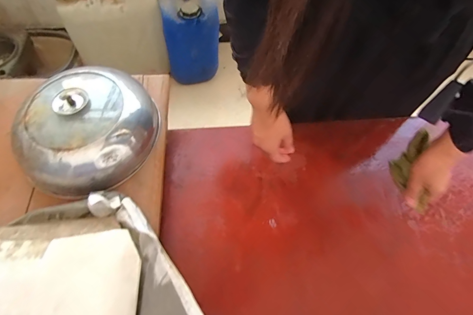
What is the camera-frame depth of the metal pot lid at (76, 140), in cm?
54.7
